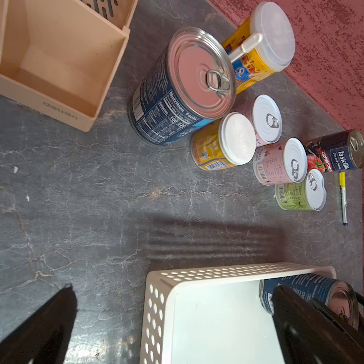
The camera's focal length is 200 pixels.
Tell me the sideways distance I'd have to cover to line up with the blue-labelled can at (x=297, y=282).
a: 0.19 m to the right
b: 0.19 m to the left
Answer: a
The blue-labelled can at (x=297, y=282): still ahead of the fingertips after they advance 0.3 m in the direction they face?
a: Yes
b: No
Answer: b
